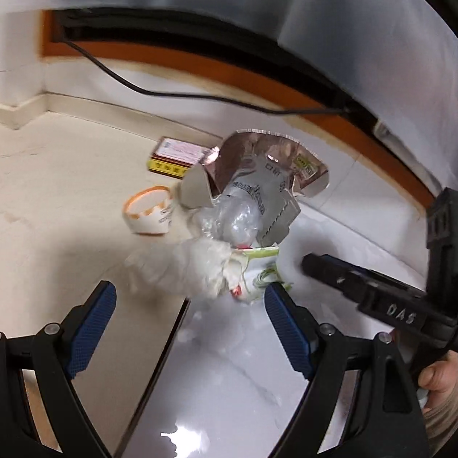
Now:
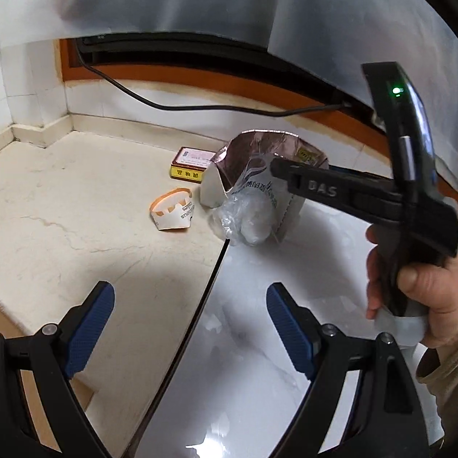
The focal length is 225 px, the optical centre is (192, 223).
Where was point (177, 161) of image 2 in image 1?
[157, 152]
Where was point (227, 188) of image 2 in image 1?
[214, 195]
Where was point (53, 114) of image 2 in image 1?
[28, 93]
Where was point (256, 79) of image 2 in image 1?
[254, 71]
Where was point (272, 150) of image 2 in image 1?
[266, 153]
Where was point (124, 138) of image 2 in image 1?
[101, 122]
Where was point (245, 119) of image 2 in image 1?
[236, 113]
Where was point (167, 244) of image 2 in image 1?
[142, 250]
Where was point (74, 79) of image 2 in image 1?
[53, 55]
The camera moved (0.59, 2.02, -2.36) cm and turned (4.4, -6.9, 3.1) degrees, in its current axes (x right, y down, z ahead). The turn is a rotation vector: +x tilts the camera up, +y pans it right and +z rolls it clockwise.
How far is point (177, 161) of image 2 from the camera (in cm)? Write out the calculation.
Same point in image 1: (157, 152)
Lens distortion: small
With the camera's turn undone = (157, 152) rotated by (-4.4, 6.9, -3.1) degrees = (182, 173)
Parallax in y = 173 - 161 = 12 px
Pixels from centre = 173 - 223 = -50 px
Depth = (focal length * move down - pixels from centre * move ahead) / parallax = (225 * 2.02 - (-50) * (-2.36)) / 12 = (454.5 - 118) / 12 = 336.5 / 12 = 28.0 cm
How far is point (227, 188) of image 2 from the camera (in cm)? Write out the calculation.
Same point in image 1: (214, 195)
Lens distortion: small
With the camera's turn undone = (214, 195) rotated by (-4.4, 6.9, -3.1) degrees = (240, 210)
Parallax in y = 210 - 188 = 22 px
Pixels from centre = 210 - 223 = -13 px
Depth = (focal length * move down - pixels from centre * move ahead) / parallax = (225 * 2.02 - (-13) * (-2.36)) / 22 = (454.5 - 30.68) / 22 = 423.82 / 22 = 19.3 cm
